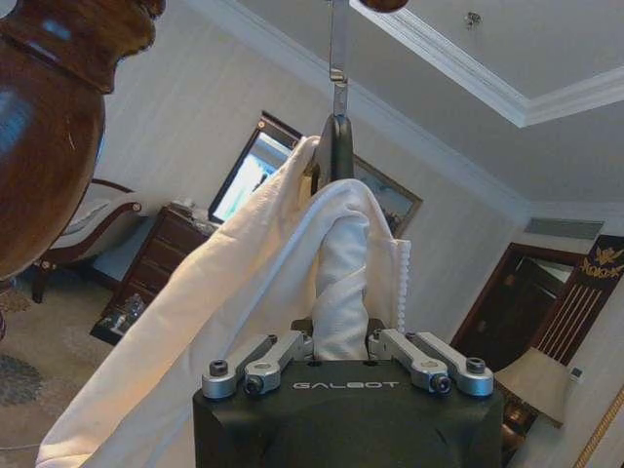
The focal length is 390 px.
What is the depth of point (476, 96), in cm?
240.7
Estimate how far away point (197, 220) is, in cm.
278.4
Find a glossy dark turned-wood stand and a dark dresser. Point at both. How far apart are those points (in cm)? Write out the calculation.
Glossy dark turned-wood stand: pixel (61, 46), depth ≈ 19.5 cm
Dark dresser: pixel (174, 236), depth ≈ 269.5 cm
Difference in the image plane ≈ 85.7 cm
Depth difference = 269.5 − 19.5 = 250.0 cm
Total distance = √(difference in the image plane² + depth difference²) = √(85.7² + 250.0²) = 264.3 cm
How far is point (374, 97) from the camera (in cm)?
326.0
